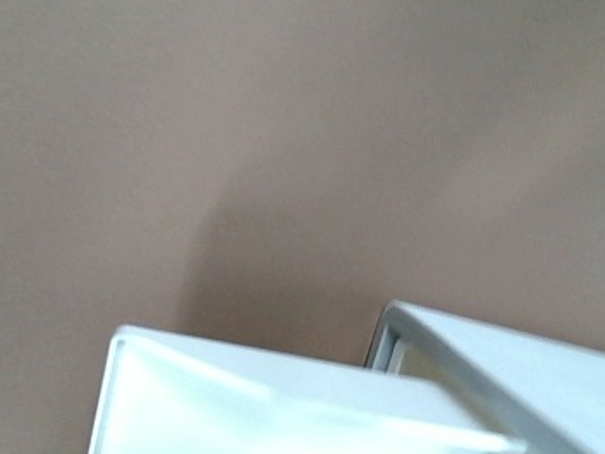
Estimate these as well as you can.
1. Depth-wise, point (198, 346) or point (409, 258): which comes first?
That's point (198, 346).
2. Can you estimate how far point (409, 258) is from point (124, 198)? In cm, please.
14.8 centimetres
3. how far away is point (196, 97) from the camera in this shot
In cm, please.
It's roughly 31.8 centimetres from the lens.
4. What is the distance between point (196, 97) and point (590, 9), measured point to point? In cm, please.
About 20.4 centimetres apart.
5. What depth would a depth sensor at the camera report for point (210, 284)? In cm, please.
Close to 33.3 centimetres.
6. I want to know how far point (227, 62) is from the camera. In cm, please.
Its depth is about 31.8 centimetres.
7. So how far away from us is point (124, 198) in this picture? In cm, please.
About 31.8 centimetres.
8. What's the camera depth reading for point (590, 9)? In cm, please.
Its depth is about 35.0 centimetres.
